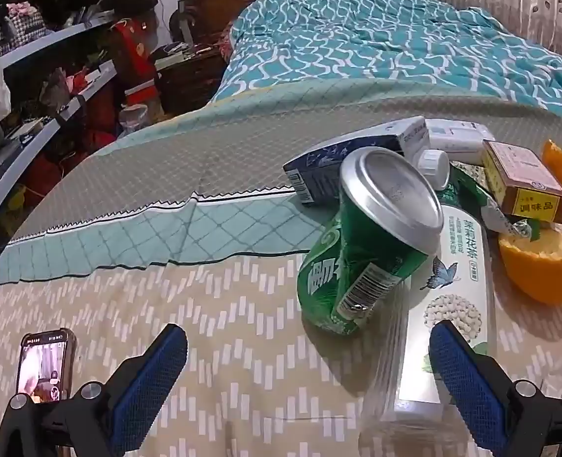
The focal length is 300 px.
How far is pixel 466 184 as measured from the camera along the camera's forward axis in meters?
0.201

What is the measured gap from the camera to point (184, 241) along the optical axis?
28.3cm

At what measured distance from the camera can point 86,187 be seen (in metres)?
0.462

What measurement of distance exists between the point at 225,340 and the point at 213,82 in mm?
1857

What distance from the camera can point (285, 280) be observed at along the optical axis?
226mm

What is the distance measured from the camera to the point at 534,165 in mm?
179

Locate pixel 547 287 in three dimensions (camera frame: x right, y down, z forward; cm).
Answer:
(17.9, 3.8, 14.3)

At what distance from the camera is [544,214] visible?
15.6 cm

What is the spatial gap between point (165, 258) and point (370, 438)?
227 mm

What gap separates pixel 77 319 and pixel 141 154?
34.4cm

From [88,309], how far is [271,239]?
0.192 meters

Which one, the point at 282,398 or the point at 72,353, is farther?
the point at 72,353

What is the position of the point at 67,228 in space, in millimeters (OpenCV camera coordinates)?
(-317, -5, 369)

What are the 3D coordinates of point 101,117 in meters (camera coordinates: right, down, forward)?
(-1.066, -0.658, 1.486)

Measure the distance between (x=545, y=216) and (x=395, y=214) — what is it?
15.1cm

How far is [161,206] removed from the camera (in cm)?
34.2

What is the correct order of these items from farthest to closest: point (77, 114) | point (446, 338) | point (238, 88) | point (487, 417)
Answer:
point (77, 114)
point (238, 88)
point (446, 338)
point (487, 417)

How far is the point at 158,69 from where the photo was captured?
65.43 inches

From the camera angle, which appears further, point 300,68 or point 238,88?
point 300,68

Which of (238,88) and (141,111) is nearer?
(238,88)

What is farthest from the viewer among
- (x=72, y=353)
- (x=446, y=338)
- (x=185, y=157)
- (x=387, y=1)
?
(x=387, y=1)

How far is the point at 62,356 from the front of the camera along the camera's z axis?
20.1 cm

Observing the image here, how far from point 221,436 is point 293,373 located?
0.061 m
